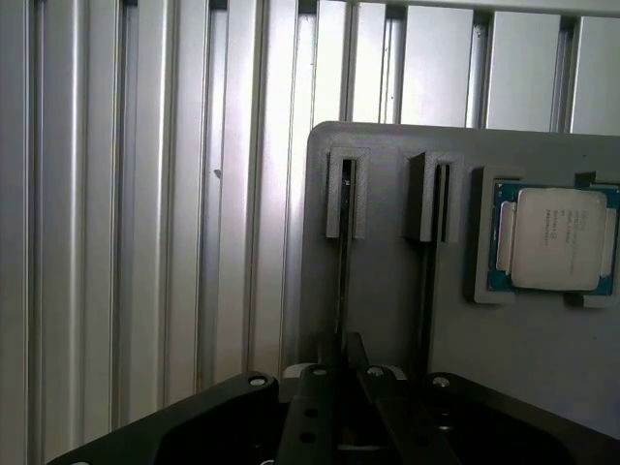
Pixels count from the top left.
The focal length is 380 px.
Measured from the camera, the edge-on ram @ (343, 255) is 157 mm away.
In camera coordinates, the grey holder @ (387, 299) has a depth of 170 mm.
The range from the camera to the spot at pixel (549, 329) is 171 mm.
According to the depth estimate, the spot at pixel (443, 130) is 167 mm from the camera.
